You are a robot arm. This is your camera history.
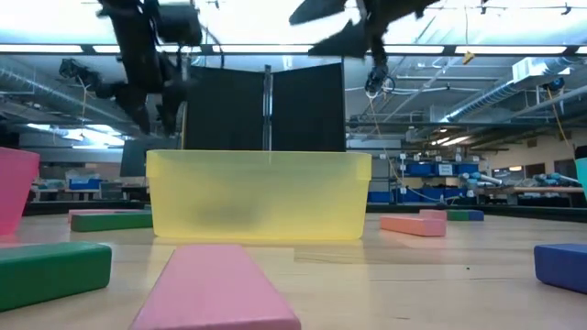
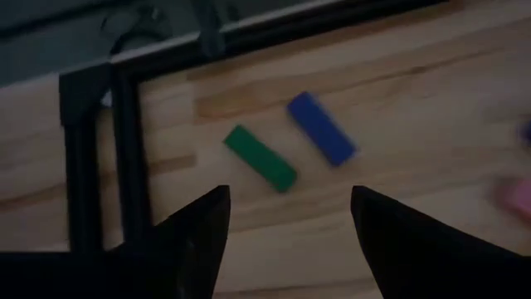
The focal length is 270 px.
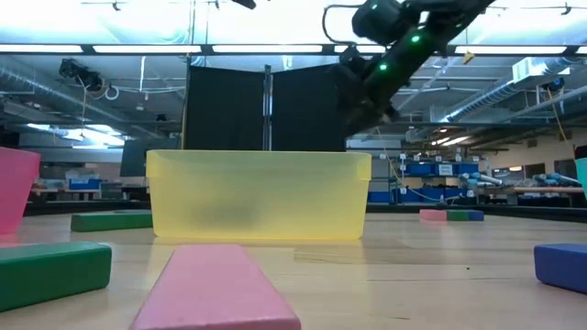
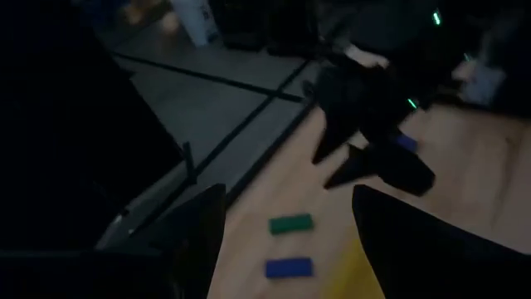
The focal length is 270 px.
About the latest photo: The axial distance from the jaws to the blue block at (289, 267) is 23.6 cm.
